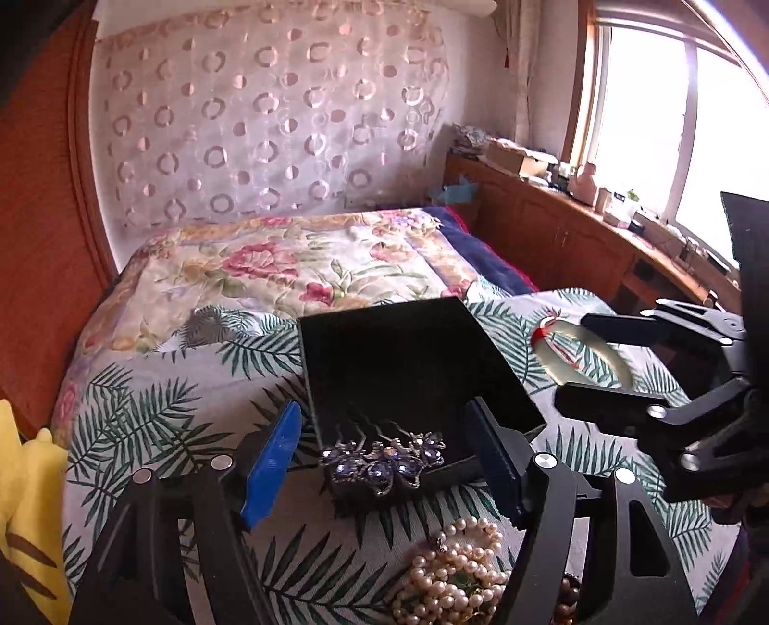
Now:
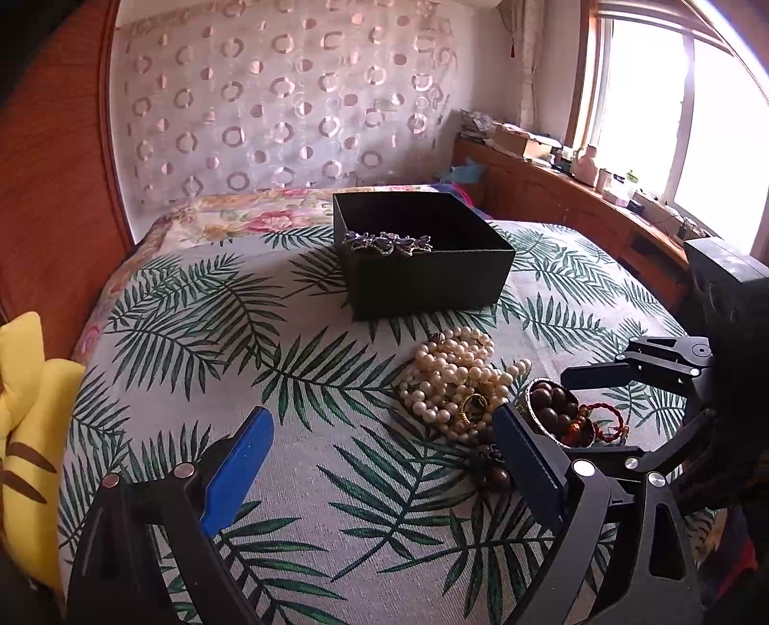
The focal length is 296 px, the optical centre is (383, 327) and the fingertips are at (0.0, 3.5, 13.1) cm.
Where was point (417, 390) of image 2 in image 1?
[412, 614]
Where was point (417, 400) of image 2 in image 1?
[411, 624]
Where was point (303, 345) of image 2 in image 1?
[280, 551]
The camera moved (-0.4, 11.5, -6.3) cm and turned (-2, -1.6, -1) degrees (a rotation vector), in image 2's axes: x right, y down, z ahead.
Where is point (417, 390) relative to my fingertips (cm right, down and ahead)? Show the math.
Match in image 1: (412, 614)
Lens distortion: too large to triangulate
Depth by eye ~ 16.7 cm
Right of the camera = (x - centre x) * depth / focal length = (417 - 383) * 16.7 / 296 = 1.9 cm
Down from the camera = (y - centre y) * depth / focal length = (390 - 327) * 16.7 / 296 = 3.6 cm
Offset = (right, down, depth) - fingertips = (1.9, 3.6, 16.7) - (0.0, 3.5, 13.1) = (1.9, 0.1, 3.6) cm
Would closing now pinch that exact spot? no
